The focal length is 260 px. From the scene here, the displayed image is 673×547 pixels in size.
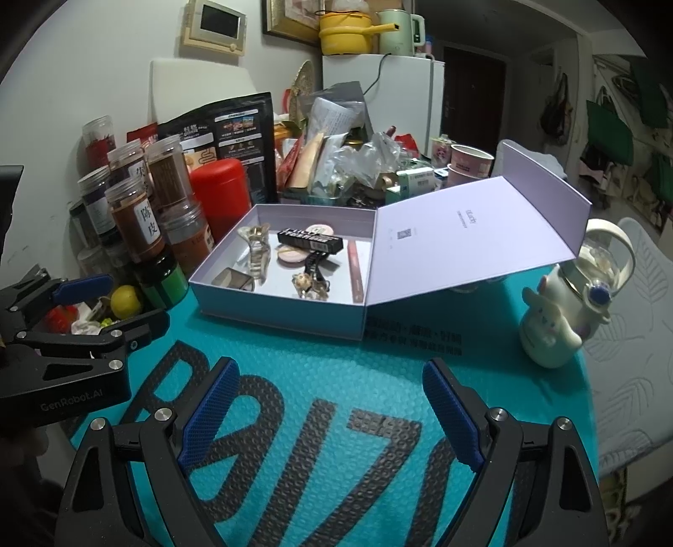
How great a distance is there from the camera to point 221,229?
0.41m

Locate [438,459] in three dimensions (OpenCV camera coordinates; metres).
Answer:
(0.099, 0.160, 0.187)

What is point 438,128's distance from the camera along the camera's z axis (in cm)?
86.7

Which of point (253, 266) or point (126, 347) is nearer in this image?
point (126, 347)

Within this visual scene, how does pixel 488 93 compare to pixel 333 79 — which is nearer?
pixel 333 79

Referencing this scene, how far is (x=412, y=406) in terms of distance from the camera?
231 mm

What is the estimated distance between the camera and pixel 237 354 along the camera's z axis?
28.4 centimetres

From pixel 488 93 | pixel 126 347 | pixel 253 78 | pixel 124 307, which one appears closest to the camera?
pixel 126 347

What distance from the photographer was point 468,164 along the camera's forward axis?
1.267ft

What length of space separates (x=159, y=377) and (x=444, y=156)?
94.1 cm

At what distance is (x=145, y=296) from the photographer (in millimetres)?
333

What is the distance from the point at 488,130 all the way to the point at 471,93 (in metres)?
0.58

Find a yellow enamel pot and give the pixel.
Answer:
(346, 31)

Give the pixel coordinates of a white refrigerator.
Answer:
(410,100)

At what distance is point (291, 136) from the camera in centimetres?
65.1

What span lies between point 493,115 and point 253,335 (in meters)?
3.97

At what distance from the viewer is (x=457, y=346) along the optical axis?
28.1cm

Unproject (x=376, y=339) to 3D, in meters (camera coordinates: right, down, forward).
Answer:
(0.053, 0.062, 0.297)

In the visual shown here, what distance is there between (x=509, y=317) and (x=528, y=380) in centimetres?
10.4

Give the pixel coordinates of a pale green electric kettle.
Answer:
(400, 43)
